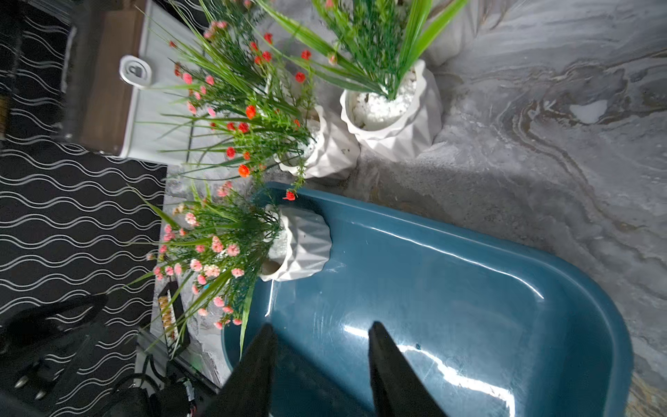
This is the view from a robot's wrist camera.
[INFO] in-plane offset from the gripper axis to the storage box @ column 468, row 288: 14 cm to the right and 8 cm down
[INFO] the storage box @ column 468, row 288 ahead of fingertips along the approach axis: 11 cm
